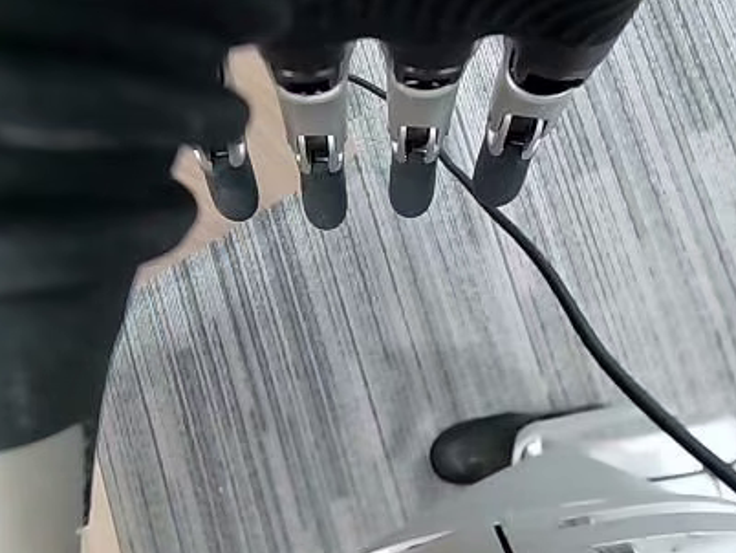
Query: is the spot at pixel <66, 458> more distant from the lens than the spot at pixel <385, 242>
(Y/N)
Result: N.
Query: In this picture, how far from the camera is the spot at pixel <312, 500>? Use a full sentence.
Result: From the lens, the spot at pixel <312, 500> is about 24.1 inches away.
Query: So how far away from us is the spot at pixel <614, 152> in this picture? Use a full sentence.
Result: The spot at pixel <614, 152> appears at a camera distance of 24.5 inches.
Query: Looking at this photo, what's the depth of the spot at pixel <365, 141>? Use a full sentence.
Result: The spot at pixel <365, 141> is at a depth of 25.8 inches.
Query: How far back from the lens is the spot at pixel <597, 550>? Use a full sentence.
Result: Judging by eye, the spot at pixel <597, 550> is 4.2 inches from the camera.
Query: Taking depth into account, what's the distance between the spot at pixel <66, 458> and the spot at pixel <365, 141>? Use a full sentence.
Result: The actual distance between the spot at pixel <66, 458> and the spot at pixel <365, 141> is close to 24.2 inches.
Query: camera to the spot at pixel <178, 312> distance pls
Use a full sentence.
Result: The spot at pixel <178, 312> is at a depth of 26.0 inches.
